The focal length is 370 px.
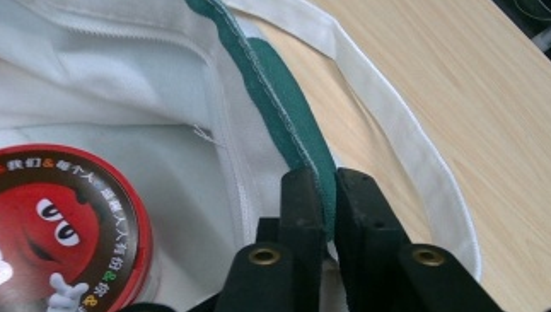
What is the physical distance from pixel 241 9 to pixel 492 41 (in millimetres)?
222

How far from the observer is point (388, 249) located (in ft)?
0.239

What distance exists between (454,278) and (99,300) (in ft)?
0.313

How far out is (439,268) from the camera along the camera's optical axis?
64 millimetres

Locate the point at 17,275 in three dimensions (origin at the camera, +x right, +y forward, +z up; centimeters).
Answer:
(-7.1, 10.3, -3.3)

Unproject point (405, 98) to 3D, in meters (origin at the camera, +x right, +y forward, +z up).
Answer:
(0.096, 0.270, 0.042)

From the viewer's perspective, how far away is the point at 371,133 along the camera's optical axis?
0.816 ft

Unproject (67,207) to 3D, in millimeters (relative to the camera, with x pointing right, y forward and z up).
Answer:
(-62, 114, -16)

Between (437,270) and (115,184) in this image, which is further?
(115,184)

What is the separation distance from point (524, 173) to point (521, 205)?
28 millimetres

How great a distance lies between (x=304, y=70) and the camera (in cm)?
25.7

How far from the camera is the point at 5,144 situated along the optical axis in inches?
7.52

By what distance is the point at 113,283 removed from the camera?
0.358 ft

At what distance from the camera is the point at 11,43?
15.2cm

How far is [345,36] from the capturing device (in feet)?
0.863

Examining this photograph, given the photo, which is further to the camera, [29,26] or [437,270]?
[29,26]

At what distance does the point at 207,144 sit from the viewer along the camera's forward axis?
215mm

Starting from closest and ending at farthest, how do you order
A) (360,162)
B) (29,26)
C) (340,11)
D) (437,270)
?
(437,270) < (29,26) < (360,162) < (340,11)

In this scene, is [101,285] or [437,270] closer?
[437,270]

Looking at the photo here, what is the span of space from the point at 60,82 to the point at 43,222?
0.255 ft

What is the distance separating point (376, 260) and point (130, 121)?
0.166 metres

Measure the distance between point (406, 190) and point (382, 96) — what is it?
65 mm

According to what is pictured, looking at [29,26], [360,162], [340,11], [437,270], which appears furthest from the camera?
[340,11]
